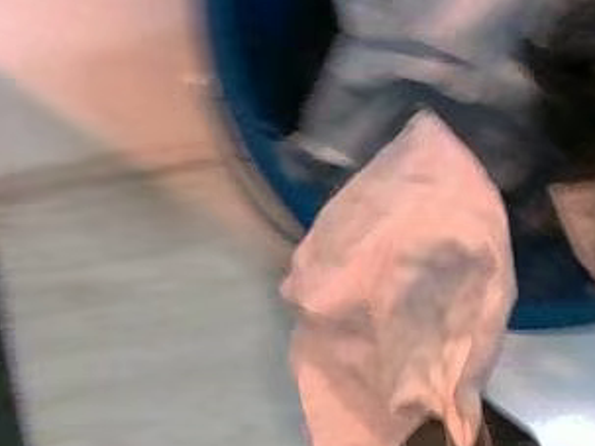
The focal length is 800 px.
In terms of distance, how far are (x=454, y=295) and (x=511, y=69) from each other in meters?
0.392

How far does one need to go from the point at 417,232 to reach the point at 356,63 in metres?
0.387

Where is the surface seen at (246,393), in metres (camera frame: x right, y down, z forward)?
(-0.042, 0.142, 0.667)

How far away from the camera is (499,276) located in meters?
0.111

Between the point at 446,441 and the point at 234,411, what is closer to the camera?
the point at 446,441

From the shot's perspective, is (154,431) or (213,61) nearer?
(213,61)

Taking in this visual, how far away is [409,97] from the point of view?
49.7 centimetres

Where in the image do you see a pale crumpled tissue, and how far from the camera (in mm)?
[397, 301], 114 mm

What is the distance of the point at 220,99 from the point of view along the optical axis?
389 millimetres

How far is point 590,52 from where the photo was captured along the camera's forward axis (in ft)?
1.440

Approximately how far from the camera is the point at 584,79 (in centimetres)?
44.4

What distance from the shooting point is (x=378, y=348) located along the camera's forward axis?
12.0 cm

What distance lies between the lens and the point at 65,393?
2.263 feet

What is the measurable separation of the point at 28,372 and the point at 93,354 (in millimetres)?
54

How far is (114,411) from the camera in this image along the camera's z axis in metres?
0.681

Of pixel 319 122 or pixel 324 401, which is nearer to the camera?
pixel 324 401

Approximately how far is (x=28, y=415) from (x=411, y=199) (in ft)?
2.065

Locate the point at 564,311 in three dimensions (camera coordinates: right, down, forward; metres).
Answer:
(0.129, 0.042, 0.374)
